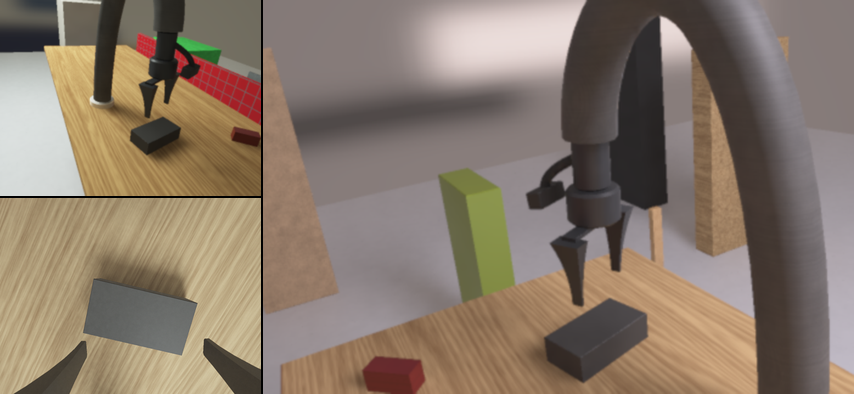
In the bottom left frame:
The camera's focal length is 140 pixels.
How far is it, along the gripper's heading, from the fingertips to the box at (138, 316)?
A: 6.0 cm
B: 9.2 cm
Answer:
A
In the left-right direction, how far is the box at (138, 316) from the fingers?
Answer:
Left: 0.2 cm.
What is the vertical displacement of the box at (138, 316) from the gripper axis in the gripper frame?
Answer:
Up: 0.8 cm.
